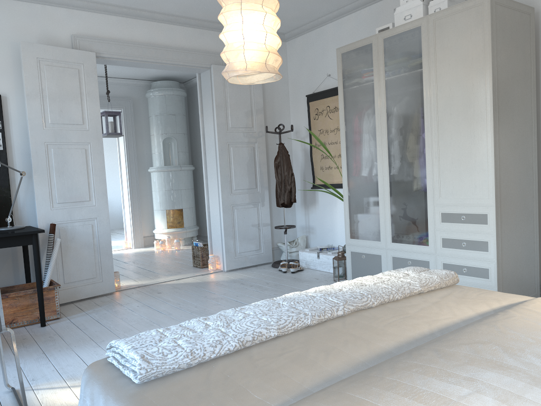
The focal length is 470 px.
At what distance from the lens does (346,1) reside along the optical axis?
485 centimetres

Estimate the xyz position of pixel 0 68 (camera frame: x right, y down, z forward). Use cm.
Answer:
(-236, -125, 409)

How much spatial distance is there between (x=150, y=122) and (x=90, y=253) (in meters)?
3.83

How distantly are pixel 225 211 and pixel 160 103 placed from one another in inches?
123

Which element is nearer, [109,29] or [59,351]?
[59,351]

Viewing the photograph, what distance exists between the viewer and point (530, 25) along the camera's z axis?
3.40 m

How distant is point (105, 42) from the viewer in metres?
4.57

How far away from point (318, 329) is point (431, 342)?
38 cm

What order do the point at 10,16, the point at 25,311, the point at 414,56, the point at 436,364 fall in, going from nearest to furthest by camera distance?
the point at 436,364
the point at 25,311
the point at 10,16
the point at 414,56

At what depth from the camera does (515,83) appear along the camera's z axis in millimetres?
3297

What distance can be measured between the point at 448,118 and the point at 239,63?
1.75 metres

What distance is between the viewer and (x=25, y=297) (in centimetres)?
370

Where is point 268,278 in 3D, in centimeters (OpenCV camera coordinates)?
(-2, 71, 491)

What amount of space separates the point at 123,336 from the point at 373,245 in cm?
216

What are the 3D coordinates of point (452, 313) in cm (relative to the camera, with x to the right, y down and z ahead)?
(63, 35, 161)

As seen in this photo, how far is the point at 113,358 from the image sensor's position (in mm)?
1395

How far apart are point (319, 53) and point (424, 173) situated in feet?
6.93

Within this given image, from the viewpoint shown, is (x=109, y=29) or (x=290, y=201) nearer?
(x=109, y=29)

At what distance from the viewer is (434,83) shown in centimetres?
345

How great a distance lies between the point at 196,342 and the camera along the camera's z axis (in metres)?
1.34

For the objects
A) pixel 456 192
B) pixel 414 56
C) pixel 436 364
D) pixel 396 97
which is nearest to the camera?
pixel 436 364

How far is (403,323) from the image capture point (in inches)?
59.6
